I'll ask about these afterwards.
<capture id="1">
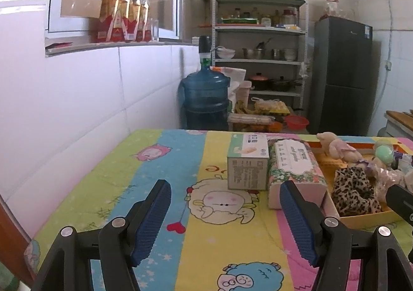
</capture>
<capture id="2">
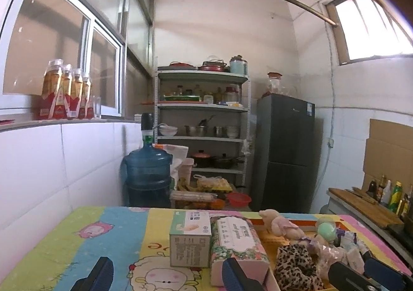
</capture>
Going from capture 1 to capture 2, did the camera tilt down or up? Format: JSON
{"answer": "up"}
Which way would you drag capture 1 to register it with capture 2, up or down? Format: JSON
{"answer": "down"}
